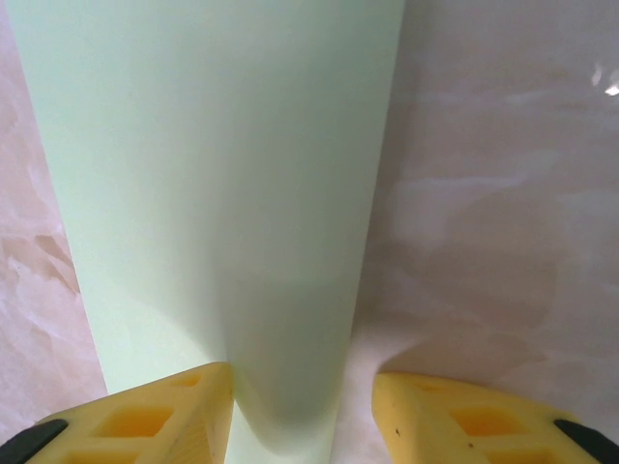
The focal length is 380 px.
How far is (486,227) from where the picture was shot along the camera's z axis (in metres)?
0.06

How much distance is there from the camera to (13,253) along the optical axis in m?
0.12

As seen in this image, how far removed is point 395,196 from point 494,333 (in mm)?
32

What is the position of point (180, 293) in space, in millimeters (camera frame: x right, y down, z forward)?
(-32, 14, 93)

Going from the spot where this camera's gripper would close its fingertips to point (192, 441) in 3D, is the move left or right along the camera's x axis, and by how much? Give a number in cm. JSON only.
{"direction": "left", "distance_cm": 2.1}

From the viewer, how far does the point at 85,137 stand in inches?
3.29

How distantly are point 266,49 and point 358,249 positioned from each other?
3.8 cm

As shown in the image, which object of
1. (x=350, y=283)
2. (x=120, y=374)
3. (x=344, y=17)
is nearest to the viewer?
(x=344, y=17)

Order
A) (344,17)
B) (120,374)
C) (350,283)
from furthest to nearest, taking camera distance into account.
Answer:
(120,374), (350,283), (344,17)

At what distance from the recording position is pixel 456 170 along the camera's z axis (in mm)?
60

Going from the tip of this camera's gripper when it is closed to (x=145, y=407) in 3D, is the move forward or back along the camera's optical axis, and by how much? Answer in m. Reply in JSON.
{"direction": "back", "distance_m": 0.023}

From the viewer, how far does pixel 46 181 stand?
0.326 ft

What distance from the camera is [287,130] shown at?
6.5 centimetres

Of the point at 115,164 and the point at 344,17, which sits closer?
the point at 344,17

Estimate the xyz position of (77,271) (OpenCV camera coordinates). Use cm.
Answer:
(-6.6, 1.0, 10.8)

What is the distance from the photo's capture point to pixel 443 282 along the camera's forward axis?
0.07 meters

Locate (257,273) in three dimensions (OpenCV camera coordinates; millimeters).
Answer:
(-11, 8, 81)

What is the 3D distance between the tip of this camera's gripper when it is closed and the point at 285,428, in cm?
1.8

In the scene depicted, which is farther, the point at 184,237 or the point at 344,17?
the point at 184,237

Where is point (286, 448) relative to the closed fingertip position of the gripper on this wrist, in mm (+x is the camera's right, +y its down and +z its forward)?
(-7, 24, 13)

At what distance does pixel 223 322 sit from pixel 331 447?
46mm

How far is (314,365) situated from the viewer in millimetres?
87

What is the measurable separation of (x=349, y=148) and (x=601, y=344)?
0.05 metres

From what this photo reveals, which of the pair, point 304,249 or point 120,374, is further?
point 120,374

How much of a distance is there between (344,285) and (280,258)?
0.046 feet

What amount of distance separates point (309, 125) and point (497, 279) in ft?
0.14

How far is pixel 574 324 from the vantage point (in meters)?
0.06
